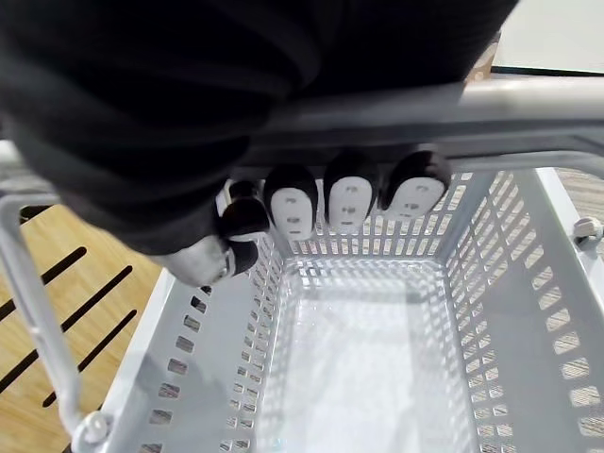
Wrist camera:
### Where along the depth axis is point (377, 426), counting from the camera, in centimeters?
~28.6 cm

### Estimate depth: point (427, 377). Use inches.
~11.7 in

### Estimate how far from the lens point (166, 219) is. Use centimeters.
~5.8 cm

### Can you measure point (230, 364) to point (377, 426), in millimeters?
~164 mm

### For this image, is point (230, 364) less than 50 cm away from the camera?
yes

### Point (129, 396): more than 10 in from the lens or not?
no

